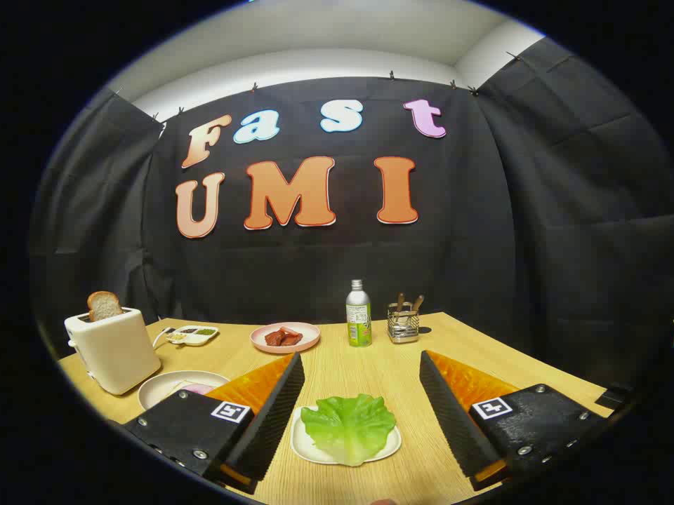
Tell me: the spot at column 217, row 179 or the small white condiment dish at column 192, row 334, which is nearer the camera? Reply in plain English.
The small white condiment dish at column 192, row 334, it seems.
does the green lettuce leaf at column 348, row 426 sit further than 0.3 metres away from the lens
Nope.
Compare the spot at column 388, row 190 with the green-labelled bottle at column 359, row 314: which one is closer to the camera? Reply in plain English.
The green-labelled bottle at column 359, row 314, by the look of it.
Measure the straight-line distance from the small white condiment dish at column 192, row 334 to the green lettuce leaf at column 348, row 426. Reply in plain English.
I'd say 0.636 metres.
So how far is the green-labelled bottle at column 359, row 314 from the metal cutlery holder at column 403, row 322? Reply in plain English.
It comes to 0.121 metres.
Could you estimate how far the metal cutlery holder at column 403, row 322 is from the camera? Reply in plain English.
Looks like 0.550 metres.
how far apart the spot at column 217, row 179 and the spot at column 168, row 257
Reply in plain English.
It comes to 0.516 metres.
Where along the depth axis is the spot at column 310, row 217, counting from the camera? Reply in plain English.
The depth is 0.866 metres.
